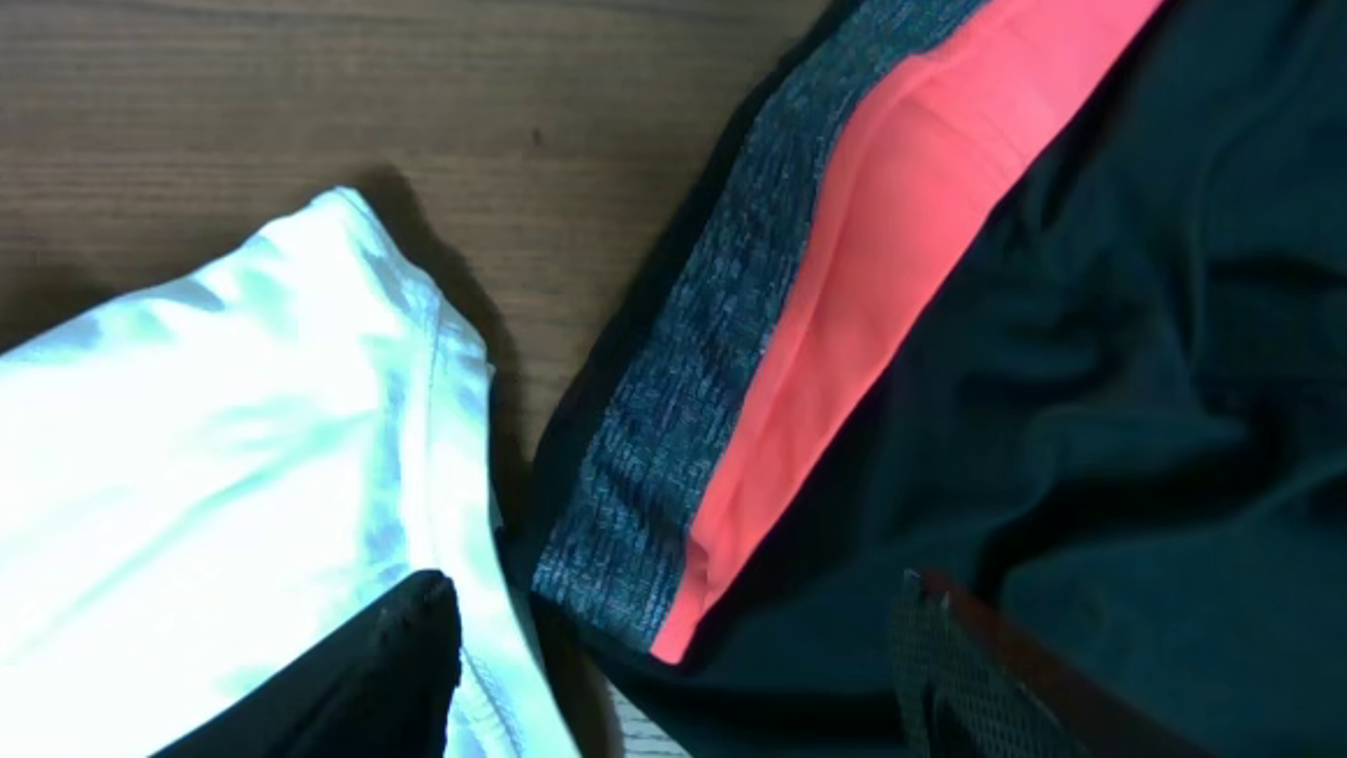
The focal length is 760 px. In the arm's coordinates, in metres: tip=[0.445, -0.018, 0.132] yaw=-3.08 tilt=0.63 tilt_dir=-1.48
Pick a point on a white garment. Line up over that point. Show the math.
White garment: pixel (209, 467)
Where the gripper would land: (679, 532)
Gap right in the image ~ -0.116 m
Gap up in the image ~ 0.016 m
Image right, in the arm's axes = (cos(yaw), sin(yaw)) = (cos(-3.08), sin(-3.08)) = (-0.998, -0.062)
Image up, in the arm's axes = (-sin(yaw), cos(yaw)) = (0.062, -0.998)
Move = gap right * image right + gap up * image up = -0.116 * (-0.998, -0.062) + 0.016 * (0.062, -0.998) = (0.117, -0.009) m
New position = tip + move = (0.445, -0.018) + (0.117, -0.009) = (0.562, -0.027) m
Distance to move = sqrt(0.117**2 + (-0.009)**2) = 0.117 m
Lined up before the move (within 0.02 m)? 0.117 >= 0.02, so no
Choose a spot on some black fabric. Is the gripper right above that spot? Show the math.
Black fabric: pixel (1116, 448)
Where the gripper would land: (679, 532)
Gap right in the image ~ 0.130 m
Gap up in the image ~ 0.024 m
Image right, in the arm's axes = (cos(yaw), sin(yaw)) = (cos(-3.08), sin(-3.08)) = (-0.998, -0.062)
Image up, in the arm's axes = (-sin(yaw), cos(yaw)) = (0.062, -0.998)
Move = gap right * image right + gap up * image up = 0.130 * (-0.998, -0.062) + 0.024 * (0.062, -0.998) = (-0.128, -0.032) m
New position = tip + move = (0.445, -0.018) + (-0.128, -0.032) = (0.317, -0.050) m
Distance to move = sqrt((-0.128)**2 + (-0.032)**2) = 0.132 m
Lined up (within 0.02 m)? 0.132 >= 0.02, so no
